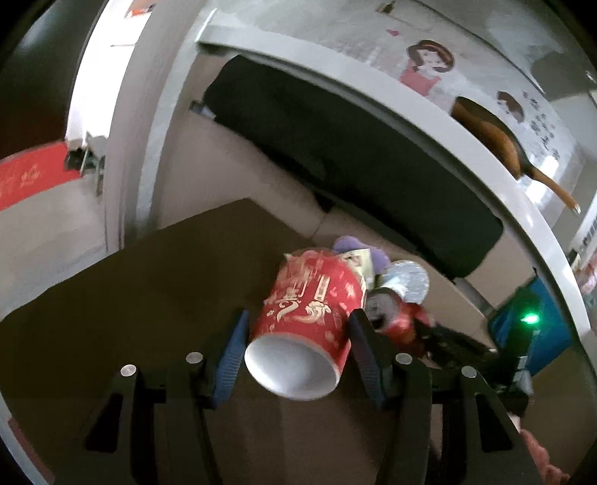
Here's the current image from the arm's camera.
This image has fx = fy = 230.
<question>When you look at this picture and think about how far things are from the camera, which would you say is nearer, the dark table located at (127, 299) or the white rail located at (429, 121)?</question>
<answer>The dark table is nearer.</answer>
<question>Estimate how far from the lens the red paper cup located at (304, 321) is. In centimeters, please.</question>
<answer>Close to 10.2 centimeters.</answer>
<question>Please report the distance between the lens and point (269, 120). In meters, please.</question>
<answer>0.389 meters or so.</answer>
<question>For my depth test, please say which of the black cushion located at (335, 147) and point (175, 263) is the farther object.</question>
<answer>Probably the black cushion located at (335, 147).</answer>
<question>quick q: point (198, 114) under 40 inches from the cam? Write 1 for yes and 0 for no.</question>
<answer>1</answer>
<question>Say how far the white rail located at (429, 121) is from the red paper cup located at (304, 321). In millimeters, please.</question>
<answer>They're about 370 millimeters apart.</answer>
